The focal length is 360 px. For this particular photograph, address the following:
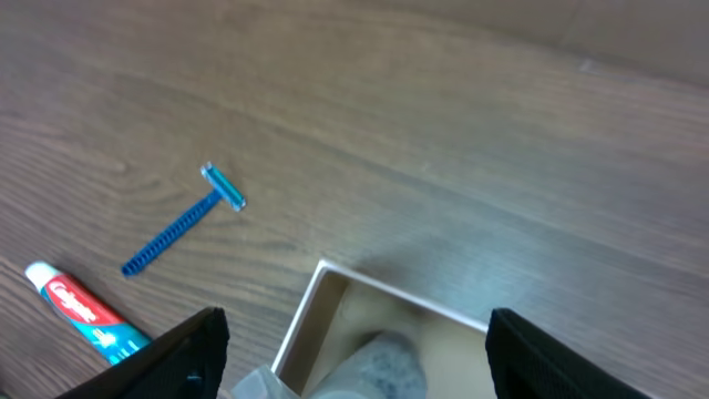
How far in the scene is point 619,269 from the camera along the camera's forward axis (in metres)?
0.259

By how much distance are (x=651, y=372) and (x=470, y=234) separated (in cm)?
14.6

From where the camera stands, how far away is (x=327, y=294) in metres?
0.219

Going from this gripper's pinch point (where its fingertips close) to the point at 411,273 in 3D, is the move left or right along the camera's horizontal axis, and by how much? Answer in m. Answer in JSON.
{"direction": "right", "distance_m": 0.047}

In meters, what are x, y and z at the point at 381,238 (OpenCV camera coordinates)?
(0.024, 0.033, 0.289)

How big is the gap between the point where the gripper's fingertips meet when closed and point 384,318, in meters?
0.183

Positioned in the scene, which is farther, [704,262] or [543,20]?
[543,20]

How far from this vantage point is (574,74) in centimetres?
31.0

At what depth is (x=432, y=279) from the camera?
27.4 cm

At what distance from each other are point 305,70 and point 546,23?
21.5 centimetres

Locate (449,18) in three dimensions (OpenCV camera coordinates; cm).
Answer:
(9.3, -17.0, 33.8)

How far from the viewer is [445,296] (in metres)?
0.269

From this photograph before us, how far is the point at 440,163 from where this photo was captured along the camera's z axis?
30.2cm

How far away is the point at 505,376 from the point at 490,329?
0.012 m

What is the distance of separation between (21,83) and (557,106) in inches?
21.08

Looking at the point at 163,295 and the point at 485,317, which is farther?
the point at 163,295

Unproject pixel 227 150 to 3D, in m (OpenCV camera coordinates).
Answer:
(-0.113, -0.044, 0.329)

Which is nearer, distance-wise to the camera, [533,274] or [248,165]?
[533,274]

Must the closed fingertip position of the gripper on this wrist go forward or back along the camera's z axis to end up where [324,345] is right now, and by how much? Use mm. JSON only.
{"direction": "forward", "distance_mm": 173}

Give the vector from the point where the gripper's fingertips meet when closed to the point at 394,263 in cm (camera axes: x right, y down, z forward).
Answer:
(3.4, 1.6, 18.7)

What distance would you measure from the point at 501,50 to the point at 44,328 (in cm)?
46.4

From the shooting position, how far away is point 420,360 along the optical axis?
0.257 meters

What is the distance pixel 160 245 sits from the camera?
29.9cm

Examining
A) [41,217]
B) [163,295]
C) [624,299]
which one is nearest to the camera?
[624,299]

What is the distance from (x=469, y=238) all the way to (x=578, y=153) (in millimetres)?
115

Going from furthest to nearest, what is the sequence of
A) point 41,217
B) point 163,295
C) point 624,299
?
point 41,217 → point 163,295 → point 624,299

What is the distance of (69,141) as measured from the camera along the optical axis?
1.155 ft
